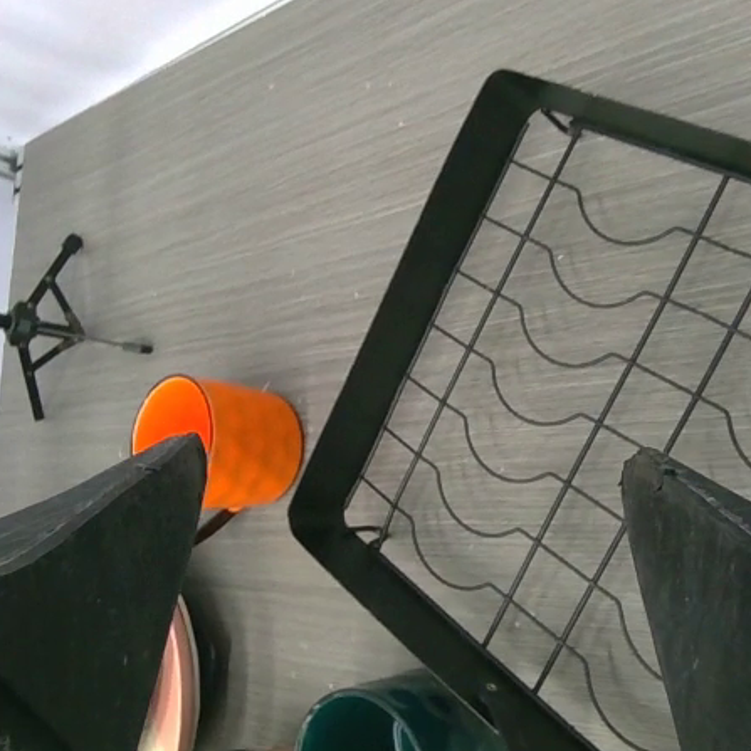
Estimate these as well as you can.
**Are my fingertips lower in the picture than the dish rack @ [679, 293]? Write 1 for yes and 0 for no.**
1.

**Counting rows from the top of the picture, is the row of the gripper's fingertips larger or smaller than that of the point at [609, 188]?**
The row number is larger for the gripper's fingertips.

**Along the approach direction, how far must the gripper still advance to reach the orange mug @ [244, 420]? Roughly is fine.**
8 inches.

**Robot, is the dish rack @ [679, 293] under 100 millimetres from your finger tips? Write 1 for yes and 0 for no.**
0

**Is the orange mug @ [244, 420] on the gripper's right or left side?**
Left, I think.

